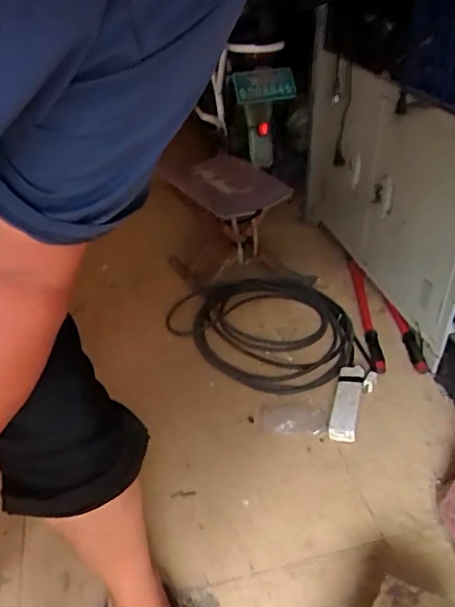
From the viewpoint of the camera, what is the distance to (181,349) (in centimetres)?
134.0

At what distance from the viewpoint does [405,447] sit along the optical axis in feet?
3.436

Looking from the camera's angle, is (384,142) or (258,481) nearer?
(258,481)

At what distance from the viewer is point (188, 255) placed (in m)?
1.582

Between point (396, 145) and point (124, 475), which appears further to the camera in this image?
point (396, 145)

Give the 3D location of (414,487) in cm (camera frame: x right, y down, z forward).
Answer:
(34.8, 34.2, 99.2)

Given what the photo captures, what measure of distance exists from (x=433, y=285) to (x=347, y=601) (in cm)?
62.3

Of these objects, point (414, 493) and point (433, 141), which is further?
point (433, 141)

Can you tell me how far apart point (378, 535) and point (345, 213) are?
0.849 meters

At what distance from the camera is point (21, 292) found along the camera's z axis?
37.9cm

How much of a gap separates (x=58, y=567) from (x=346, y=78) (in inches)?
49.73

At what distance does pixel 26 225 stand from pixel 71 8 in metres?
0.152

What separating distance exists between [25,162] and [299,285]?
1281 millimetres

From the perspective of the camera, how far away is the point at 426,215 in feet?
3.674

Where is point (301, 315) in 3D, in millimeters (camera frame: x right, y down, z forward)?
(194, 31, 1404)

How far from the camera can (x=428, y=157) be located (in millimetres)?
1101

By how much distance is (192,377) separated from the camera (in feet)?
4.061

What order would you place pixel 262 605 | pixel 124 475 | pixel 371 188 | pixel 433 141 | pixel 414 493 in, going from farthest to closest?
1. pixel 371 188
2. pixel 433 141
3. pixel 414 493
4. pixel 262 605
5. pixel 124 475

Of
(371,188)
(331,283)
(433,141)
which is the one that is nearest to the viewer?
(433,141)

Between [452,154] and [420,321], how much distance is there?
1.221 feet

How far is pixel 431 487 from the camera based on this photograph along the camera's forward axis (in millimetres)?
996

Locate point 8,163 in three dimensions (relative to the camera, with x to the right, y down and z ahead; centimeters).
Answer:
(-11.8, -7.6, 29.5)

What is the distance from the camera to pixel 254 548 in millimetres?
892
